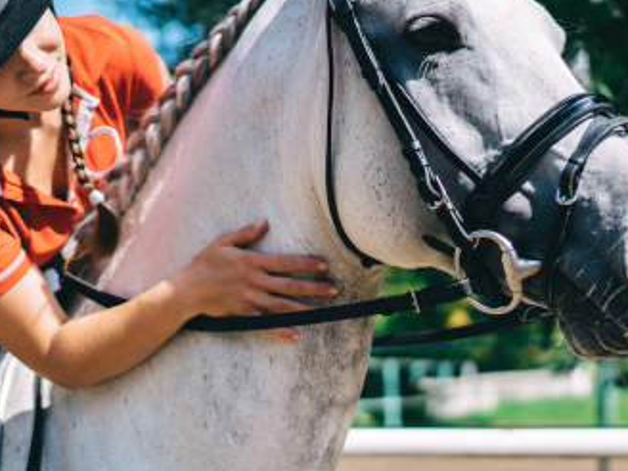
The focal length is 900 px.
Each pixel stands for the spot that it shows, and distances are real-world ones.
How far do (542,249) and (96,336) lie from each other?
2.79 ft

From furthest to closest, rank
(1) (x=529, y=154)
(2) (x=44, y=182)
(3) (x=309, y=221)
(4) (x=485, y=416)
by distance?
(4) (x=485, y=416) → (2) (x=44, y=182) → (3) (x=309, y=221) → (1) (x=529, y=154)

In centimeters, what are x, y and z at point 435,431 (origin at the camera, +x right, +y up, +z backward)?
(38, -61, -274)

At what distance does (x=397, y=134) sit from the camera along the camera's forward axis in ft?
4.92

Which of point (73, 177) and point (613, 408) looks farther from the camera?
point (613, 408)

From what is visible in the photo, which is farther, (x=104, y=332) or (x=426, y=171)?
(x=104, y=332)

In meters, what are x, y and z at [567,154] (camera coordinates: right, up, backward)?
(0.39, 0.12, -1.39)

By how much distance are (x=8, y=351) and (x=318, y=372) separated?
0.63m

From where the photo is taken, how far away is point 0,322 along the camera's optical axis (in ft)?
5.66

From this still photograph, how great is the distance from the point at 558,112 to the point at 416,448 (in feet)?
5.23

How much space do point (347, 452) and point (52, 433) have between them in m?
1.09

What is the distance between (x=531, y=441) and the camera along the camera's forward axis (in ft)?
8.87

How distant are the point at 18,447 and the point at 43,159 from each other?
2.02ft

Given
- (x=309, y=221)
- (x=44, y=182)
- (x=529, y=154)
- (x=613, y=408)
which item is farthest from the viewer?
(x=613, y=408)

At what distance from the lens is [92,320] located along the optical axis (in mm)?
1727

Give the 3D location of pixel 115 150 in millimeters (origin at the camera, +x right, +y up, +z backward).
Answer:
(-459, 195, -2109)

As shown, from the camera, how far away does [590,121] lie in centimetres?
143

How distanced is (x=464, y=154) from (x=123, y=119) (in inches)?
41.8

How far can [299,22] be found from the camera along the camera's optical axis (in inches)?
67.5

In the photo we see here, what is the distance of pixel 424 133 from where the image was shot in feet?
4.90

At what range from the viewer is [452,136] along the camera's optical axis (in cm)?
148

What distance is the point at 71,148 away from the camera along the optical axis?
6.42ft

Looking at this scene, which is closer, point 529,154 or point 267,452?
point 529,154
